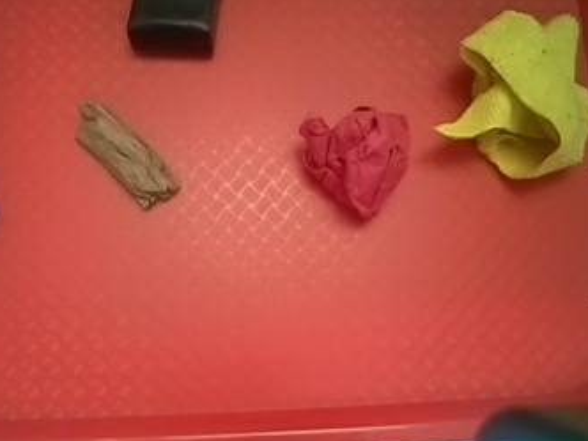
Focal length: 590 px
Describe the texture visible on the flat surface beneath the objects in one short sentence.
It has an embossed crisscross pattern that looks like a basket weave.
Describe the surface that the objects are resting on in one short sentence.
The objects are resting on a red tray with a raised edge.
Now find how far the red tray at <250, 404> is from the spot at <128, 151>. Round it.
Estimated: 14 cm.
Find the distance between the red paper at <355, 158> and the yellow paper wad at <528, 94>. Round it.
My estimate is 9 cm.
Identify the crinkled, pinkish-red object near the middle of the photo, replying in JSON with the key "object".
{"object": "crumpled paper wad"}
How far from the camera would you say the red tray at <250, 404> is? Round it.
Close to 28 cm.
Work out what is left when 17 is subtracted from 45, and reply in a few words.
28 is left
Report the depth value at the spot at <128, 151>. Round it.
Estimated at 30 cm.
